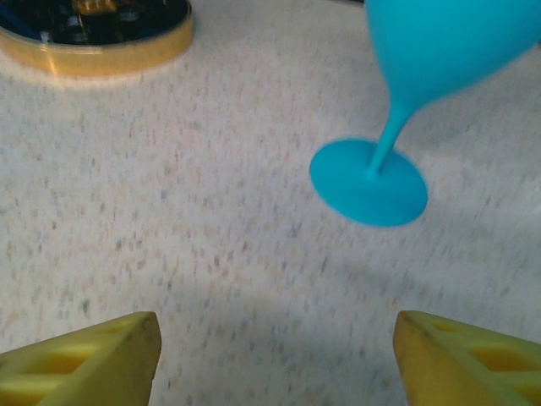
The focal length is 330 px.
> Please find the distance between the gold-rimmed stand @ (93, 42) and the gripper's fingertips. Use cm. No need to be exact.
24 centimetres
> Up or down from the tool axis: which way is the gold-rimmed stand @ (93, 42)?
up
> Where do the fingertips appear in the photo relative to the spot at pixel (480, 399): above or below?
above
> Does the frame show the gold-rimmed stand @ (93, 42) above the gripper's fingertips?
yes
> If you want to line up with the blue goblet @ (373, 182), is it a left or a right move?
right
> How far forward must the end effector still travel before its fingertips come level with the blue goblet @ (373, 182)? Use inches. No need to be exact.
5 inches
